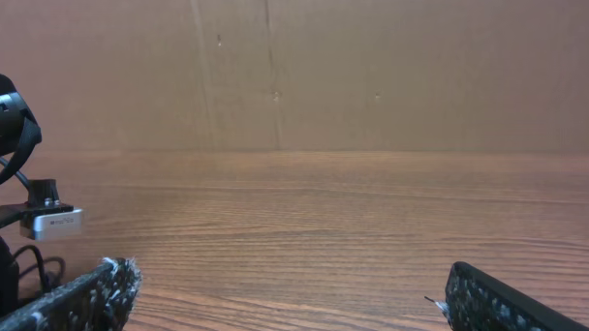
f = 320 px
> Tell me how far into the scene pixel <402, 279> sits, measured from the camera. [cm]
32.4
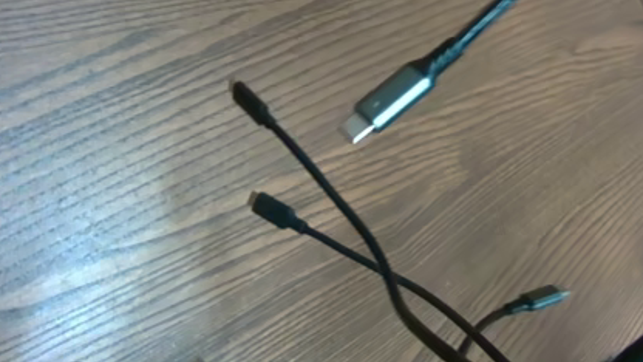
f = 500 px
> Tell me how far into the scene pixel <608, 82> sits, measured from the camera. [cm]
65.0
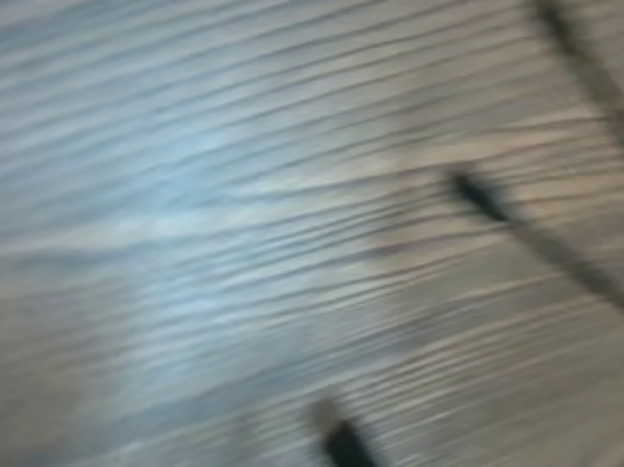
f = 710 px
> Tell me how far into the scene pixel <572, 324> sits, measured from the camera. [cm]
32.4
